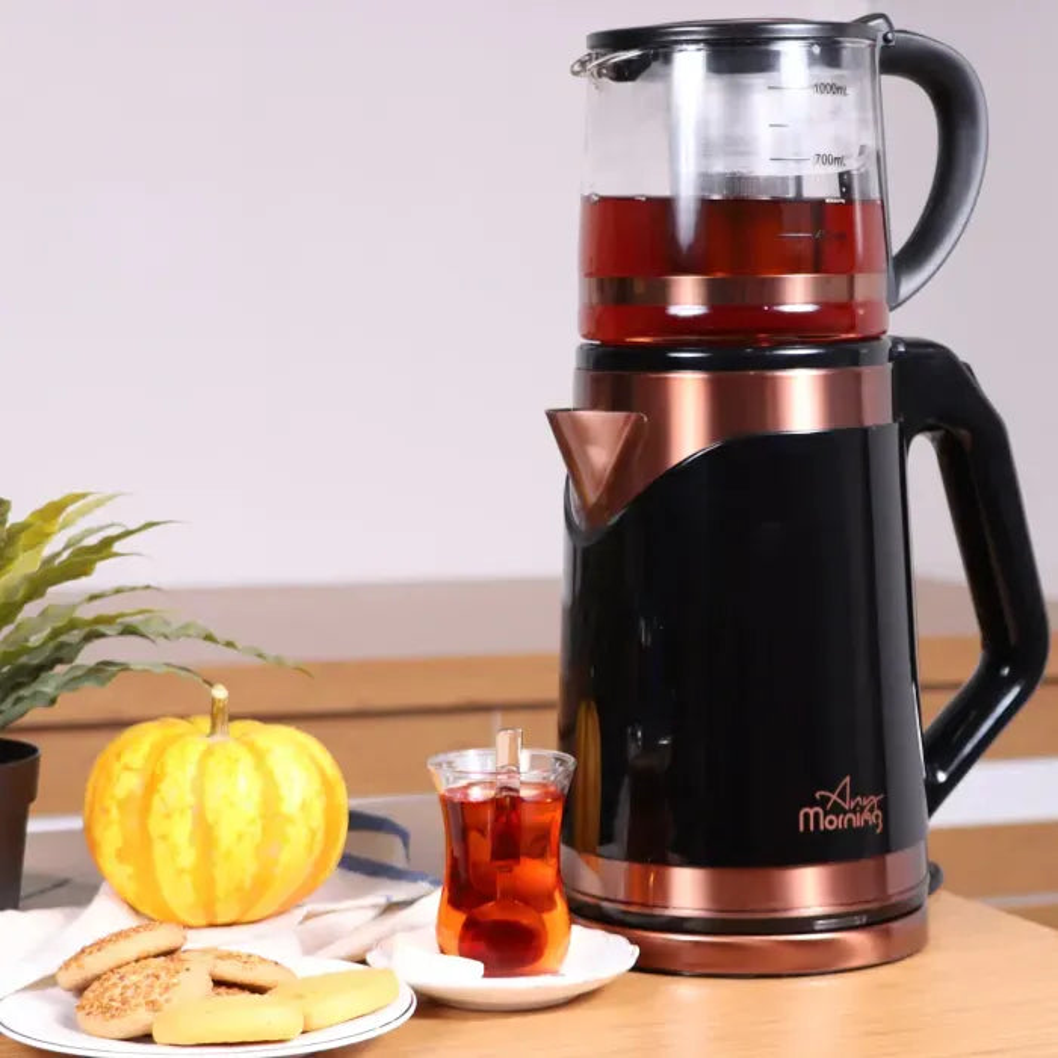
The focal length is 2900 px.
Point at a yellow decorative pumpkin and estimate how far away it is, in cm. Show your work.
Pixel: (215, 818)
Edges: (85, 818), (348, 815)
Span in the image = sqrt((348 - 85)**2 + (818 - 815)**2) = 263 px
True span ~ 10.9 cm
Distance from the camera = focal length * true span / span in the image = 2900 * 10.9 / 263 = 120.2 cm
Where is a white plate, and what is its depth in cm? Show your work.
Pixel: (525, 992)
Edges: (371, 965), (634, 965)
Span in the image = 634 - 371 = 263 px
True span ~ 10.0 cm
Distance from the camera = focal length * true span / span in the image = 2900 * 10.0 / 263 = 110.3 cm
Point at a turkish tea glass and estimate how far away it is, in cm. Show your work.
Pixel: (502, 860)
Edges: (490, 748), (511, 975)
Span in the image = sqrt((511 - 490)**2 + (975 - 748)**2) = 228 px
True span ~ 8.8 cm
Distance from the camera = focal length * true span / span in the image = 2900 * 8.8 / 228 = 111.9 cm
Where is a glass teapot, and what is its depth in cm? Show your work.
Pixel: (762, 179)
Edges: (581, 227), (986, 118)
Span in the image = sqrt((986 - 581)**2 + (227 - 118)**2) = 419 px
True span ~ 17.0 cm
Distance from the camera = focal length * true span / span in the image = 2900 * 17.0 / 419 = 117.7 cm
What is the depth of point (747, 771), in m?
1.153
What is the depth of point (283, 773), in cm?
121.5
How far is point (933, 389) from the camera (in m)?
1.207
